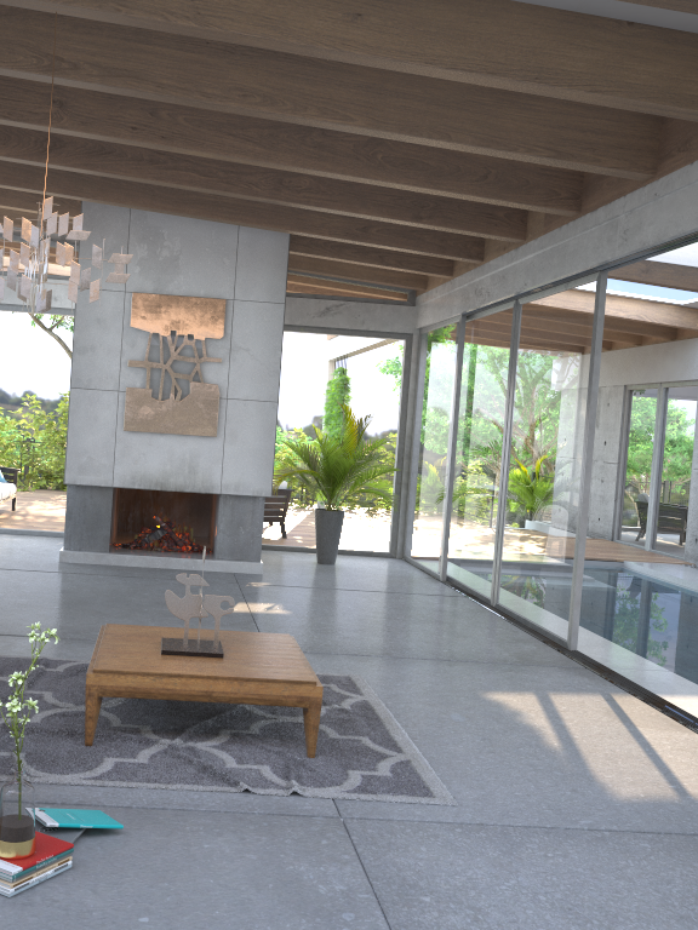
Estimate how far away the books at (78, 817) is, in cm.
380.5
